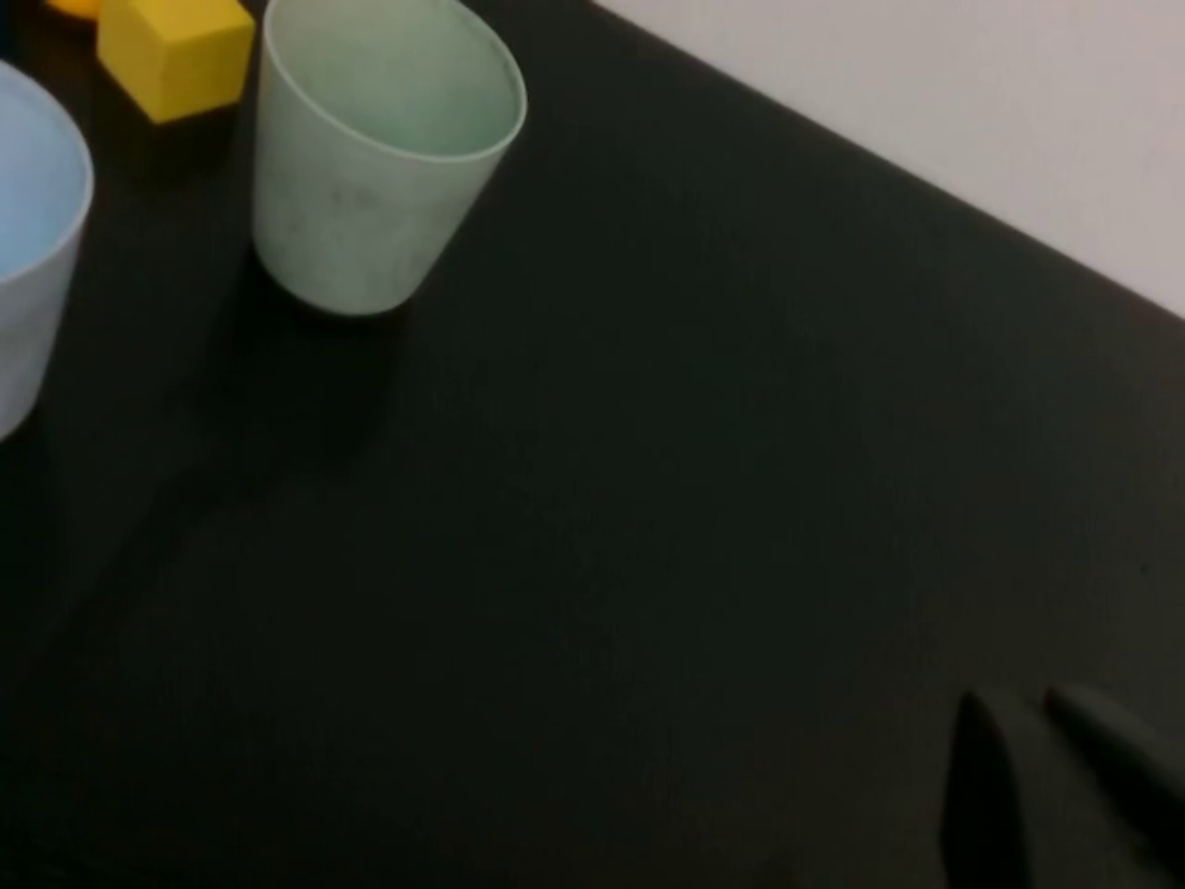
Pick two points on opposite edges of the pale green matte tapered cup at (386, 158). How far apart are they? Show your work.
Actual size ≈ 8.0 cm
Opposite edges: (254, 158), (502, 158)
Size in pixels = 502 − 254 = 248 px
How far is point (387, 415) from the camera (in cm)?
37.2
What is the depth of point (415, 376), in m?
0.387
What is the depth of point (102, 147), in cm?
38.6
